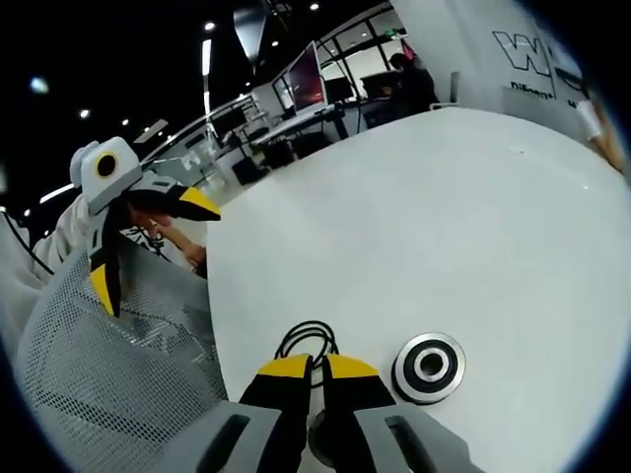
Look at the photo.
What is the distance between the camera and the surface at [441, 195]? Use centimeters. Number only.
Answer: 22
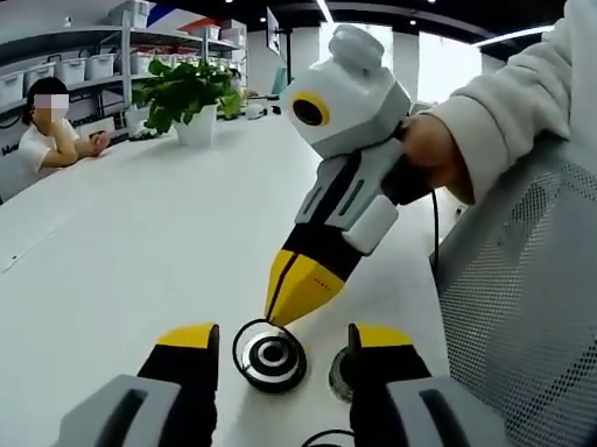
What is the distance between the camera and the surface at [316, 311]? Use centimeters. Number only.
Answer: 20
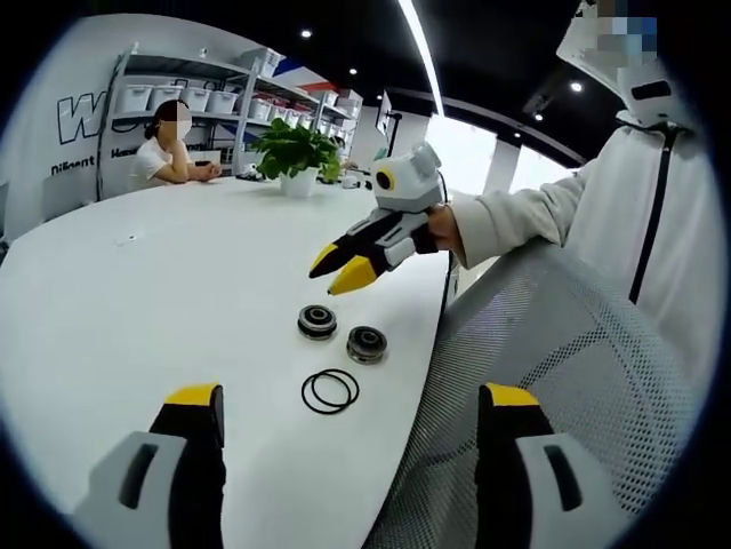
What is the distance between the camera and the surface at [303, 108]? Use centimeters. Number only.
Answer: 317
